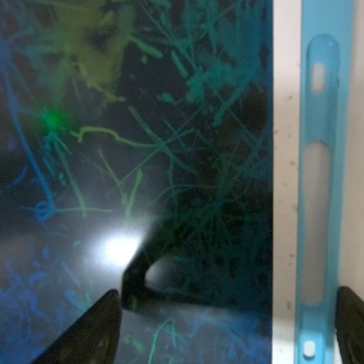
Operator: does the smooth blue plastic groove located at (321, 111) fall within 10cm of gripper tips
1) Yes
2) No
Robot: 1)
